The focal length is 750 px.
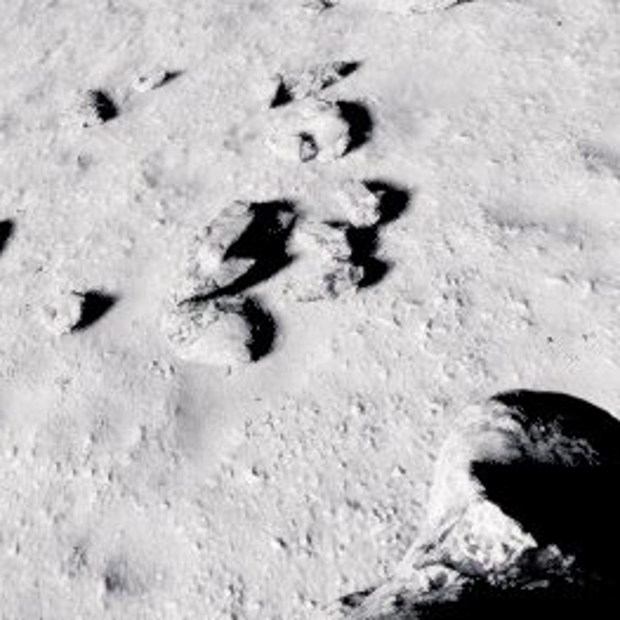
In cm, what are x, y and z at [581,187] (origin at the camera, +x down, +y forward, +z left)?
(-112, 665, -243)

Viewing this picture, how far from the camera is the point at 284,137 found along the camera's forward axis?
835 centimetres

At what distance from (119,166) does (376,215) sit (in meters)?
3.87

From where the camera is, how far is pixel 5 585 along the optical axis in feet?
18.4

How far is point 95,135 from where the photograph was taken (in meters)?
10.0

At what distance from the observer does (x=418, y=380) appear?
5.73 meters

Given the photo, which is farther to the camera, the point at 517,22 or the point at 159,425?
the point at 517,22

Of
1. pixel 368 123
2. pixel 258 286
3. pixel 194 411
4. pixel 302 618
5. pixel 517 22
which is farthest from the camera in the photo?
pixel 517 22

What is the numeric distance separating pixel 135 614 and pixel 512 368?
304 centimetres

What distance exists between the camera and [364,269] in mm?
6544

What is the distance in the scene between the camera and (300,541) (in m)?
5.14

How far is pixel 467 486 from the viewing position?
3184 millimetres

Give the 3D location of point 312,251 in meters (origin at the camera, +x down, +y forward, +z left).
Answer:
(-0.58, 6.96, -0.02)

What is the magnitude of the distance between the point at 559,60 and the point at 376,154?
7.96 ft

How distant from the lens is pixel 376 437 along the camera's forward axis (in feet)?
18.1

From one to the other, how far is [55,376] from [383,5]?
6766 millimetres

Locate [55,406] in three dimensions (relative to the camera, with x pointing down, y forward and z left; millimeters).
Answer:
(795, 6703, 2201)

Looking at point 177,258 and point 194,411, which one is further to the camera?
point 177,258

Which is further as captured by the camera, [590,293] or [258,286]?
[258,286]

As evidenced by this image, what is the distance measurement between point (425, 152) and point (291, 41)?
384 cm

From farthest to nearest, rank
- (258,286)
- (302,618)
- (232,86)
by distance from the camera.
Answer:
(232,86), (258,286), (302,618)

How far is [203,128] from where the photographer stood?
367 inches

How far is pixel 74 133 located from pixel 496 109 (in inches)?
227
